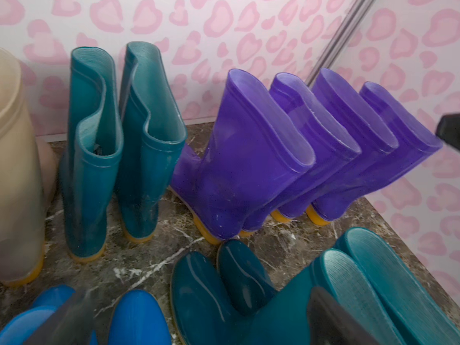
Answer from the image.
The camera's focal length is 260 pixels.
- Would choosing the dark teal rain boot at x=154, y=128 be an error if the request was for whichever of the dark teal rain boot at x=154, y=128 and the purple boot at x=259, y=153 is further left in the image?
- no
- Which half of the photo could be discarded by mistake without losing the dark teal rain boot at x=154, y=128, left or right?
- right
